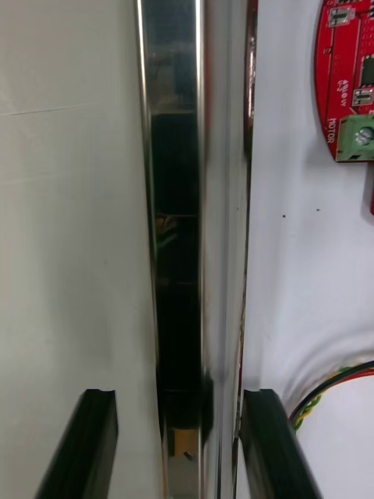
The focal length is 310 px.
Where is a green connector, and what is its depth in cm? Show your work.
Pixel: (356, 137)
Edge pixels: (354, 115), (354, 161)
Size in the image = 161 - 115 = 46 px
Actual size ≈ 1.1 cm
Depth = focal length × actual size / size in the image = 310 × 1.1 / 46 = 7.4 cm
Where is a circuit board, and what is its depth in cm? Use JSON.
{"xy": [344, 42], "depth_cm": 7.2}
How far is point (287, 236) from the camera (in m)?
0.089
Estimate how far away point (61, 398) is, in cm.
12.0
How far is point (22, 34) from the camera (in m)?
0.079
